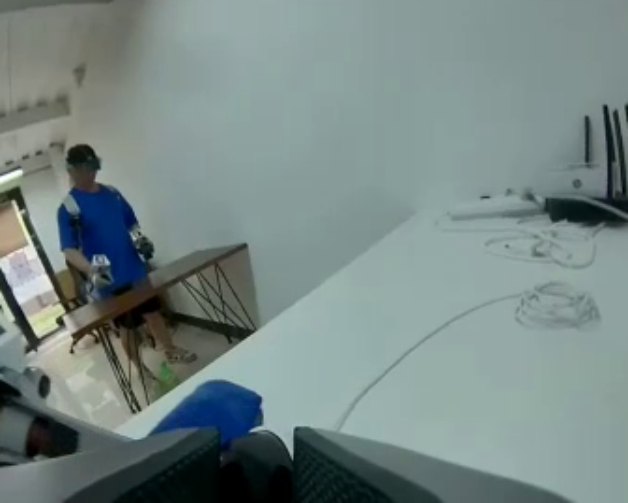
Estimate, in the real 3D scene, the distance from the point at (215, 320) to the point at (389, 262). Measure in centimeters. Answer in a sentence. The estimated distance from the point at (389, 262) to the point at (215, 320) is 175.5 centimeters.
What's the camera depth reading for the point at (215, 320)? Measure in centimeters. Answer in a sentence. The point at (215, 320) has a depth from the camera of 200.2 centimeters.
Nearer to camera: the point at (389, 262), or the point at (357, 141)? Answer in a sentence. Out of the point at (389, 262) and the point at (357, 141), closest to the camera is the point at (389, 262).
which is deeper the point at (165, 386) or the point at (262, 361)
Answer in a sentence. For the point at (165, 386) versus the point at (262, 361), the deeper object is the point at (165, 386).
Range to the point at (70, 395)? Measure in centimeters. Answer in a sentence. The distance between the lens and the point at (70, 395) is 160.6 centimeters.
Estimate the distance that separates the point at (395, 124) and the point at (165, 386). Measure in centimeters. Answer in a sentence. The vector from the point at (395, 124) to the point at (165, 386) has a length of 173.0 centimeters.
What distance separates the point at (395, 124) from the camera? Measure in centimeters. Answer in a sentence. The camera sees the point at (395, 124) at a depth of 87.6 centimeters.
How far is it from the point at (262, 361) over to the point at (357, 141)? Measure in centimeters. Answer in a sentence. As the crow flies, the point at (262, 361) to the point at (357, 141) is 83.6 centimeters.
